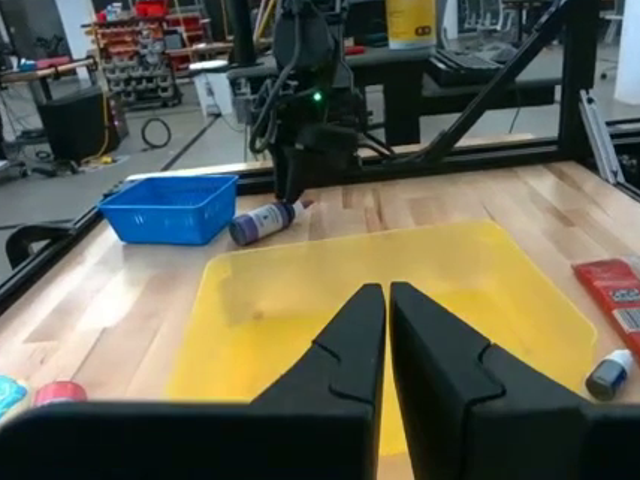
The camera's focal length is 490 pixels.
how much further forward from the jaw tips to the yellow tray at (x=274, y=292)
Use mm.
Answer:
301 mm
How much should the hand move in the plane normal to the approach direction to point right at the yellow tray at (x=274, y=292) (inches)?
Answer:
3.0 in to the left, 6.5 in down
